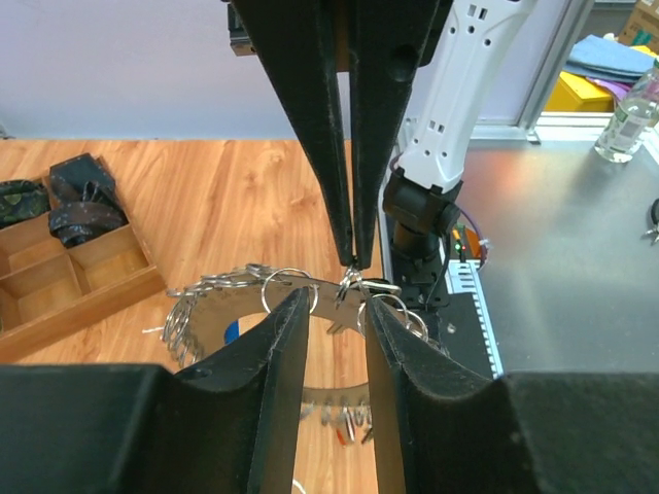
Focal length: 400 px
[request] What distance is pixel 355,94 from the camera at? Give it in cm. No need to be exact.
[reply] Around 11 cm.
[request] Check whether pixel 330,235 lies at a greater depth than pixel 292,84.
[reply] yes
[request] Answer this for the image: pixel 517,43 closer to the camera than pixel 74,216?
[reply] no
[request] Tell me how far into the scene pixel 443,322 sits, measured from the camera. Give it in cm. No need to be exact.
[reply] It's roughly 51 cm from the lens.
[request] Say the depth of pixel 113,328. Give it in cm. No need to be exact.
[reply] Approximately 50 cm.
